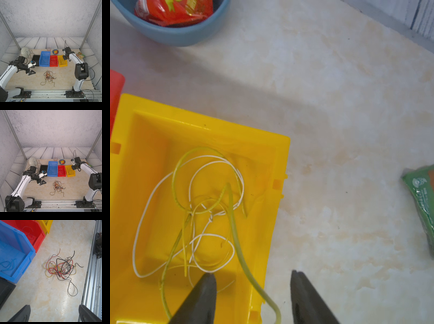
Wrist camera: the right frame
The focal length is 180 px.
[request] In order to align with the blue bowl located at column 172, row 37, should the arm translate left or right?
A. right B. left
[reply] B
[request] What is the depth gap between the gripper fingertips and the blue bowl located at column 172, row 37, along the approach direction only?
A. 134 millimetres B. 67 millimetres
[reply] A
